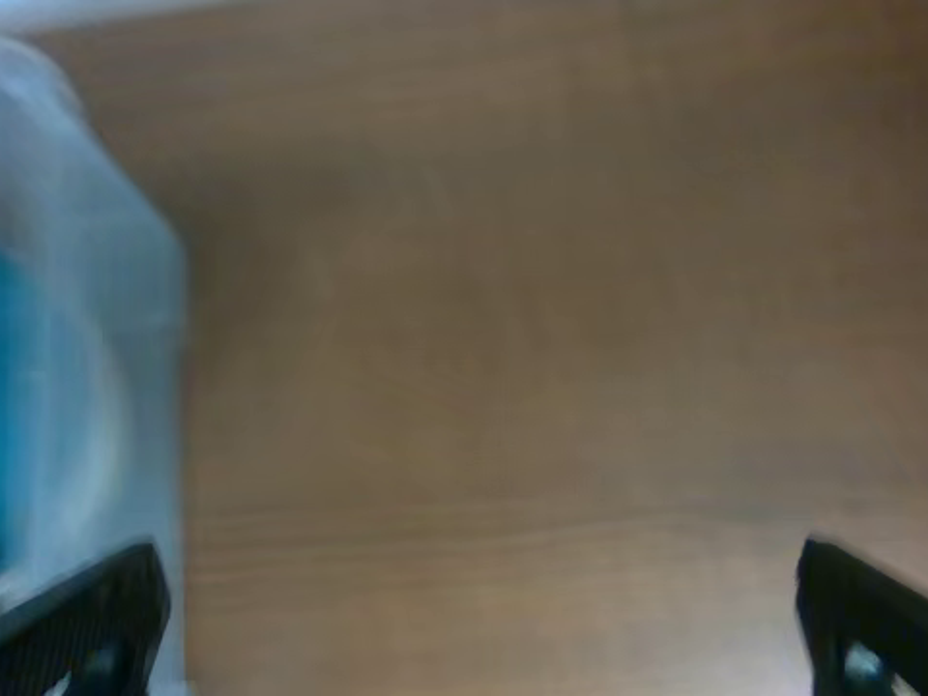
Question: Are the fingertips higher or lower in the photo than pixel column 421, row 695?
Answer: In the photo, the fingertips appear higher than pixel column 421, row 695.

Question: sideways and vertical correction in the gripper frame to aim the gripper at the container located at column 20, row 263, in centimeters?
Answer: It's 23.1 cm to the left and 2.3 cm down in the gripper's frame.

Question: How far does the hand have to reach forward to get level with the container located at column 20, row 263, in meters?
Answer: I'd say 0.234 m.

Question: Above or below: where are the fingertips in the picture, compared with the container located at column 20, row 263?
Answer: The fingertips appear below the container located at column 20, row 263 in the picture.

